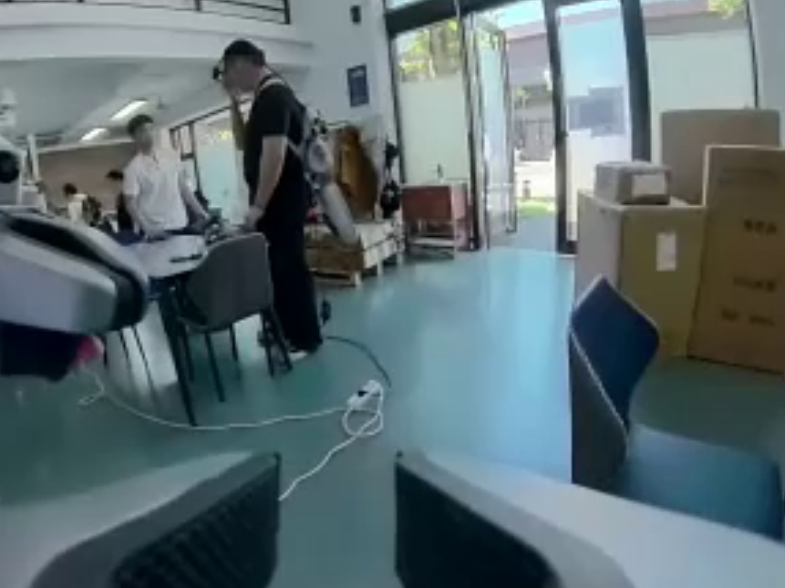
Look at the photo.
Edge to edge, how wide is the backrest seen at [233, 283]? A rough figure will do.
=> 0.4 meters.
In this picture, how far from the camera is the backrest seen at [233, 283]? A rough figure will do.
=> 1.9 meters.
